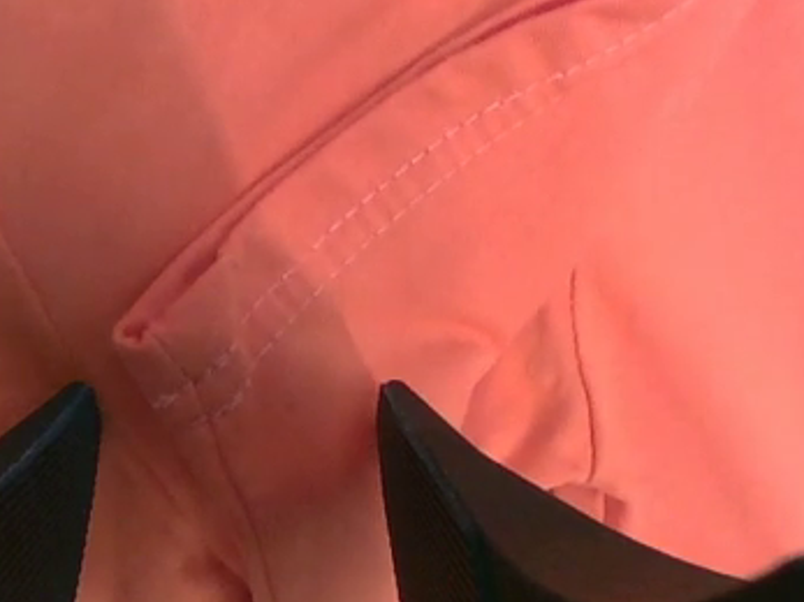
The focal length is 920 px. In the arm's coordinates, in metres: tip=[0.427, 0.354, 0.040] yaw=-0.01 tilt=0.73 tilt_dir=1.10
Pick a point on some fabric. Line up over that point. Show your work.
Fabric: at (228, 75)
Spot straight below the gripper: (234, 403)
Error right in the picture ≈ 0.001 m
Error up in the picture ≈ 0.052 m
Picture right, in the arm's axes = (cos(yaw), sin(yaw)) = (cos(-0.01), sin(-0.01)) = (1.000, -0.010)
Picture up, in the arm's axes = (-sin(yaw), cos(yaw)) = (0.010, 1.000)
Move = error right × picture right + error up × picture up = 0.001 × (1.000, -0.010) + 0.052 × (0.010, 1.000) = (0.002, 0.052) m
Goal = tip + move = (0.427, 0.354) + (0.002, 0.052) = (0.429, 0.406) m
Length of the move = √(0.002² + 0.052²) = 0.052 m
Lined up already (within 0.02 m)? 0.052 ≥ 0.02, so no
